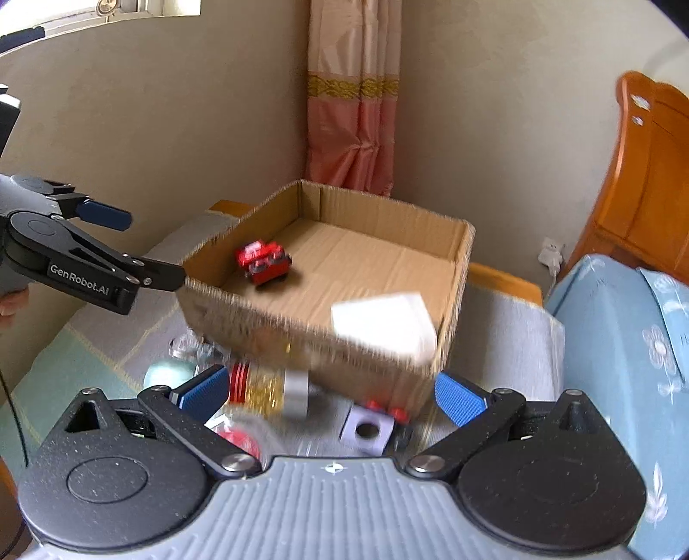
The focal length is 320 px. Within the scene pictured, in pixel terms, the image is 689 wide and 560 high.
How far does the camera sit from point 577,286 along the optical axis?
2.448 ft

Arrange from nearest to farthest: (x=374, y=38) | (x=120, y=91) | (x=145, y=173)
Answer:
1. (x=120, y=91)
2. (x=145, y=173)
3. (x=374, y=38)

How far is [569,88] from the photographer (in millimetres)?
618

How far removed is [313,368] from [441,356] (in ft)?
0.34

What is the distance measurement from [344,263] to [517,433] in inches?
13.04

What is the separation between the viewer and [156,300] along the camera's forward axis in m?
0.35

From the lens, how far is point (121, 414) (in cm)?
7.5

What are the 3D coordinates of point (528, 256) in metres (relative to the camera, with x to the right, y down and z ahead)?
(0.730, -0.147, 1.040)

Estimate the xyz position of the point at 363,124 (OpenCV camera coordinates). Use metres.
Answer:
(0.075, -0.430, 0.720)

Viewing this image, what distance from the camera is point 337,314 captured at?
11.21 inches

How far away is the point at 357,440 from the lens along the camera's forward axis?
0.21 m

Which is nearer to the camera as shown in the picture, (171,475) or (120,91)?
(171,475)

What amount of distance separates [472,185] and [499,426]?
1.10 m

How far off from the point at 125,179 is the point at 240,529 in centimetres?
52.2

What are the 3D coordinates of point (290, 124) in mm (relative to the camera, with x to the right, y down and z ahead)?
(-114, -456, 761)

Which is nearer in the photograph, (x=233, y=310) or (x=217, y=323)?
(x=233, y=310)

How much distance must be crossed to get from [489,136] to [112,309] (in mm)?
1081

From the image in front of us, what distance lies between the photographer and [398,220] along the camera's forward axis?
0.41 meters

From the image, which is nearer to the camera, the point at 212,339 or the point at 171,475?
the point at 171,475

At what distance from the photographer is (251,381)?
0.24 meters

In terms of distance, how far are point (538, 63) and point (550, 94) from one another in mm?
105

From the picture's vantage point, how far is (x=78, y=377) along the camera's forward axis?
26.1cm

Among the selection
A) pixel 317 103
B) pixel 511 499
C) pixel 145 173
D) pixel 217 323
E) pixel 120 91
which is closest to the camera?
pixel 511 499
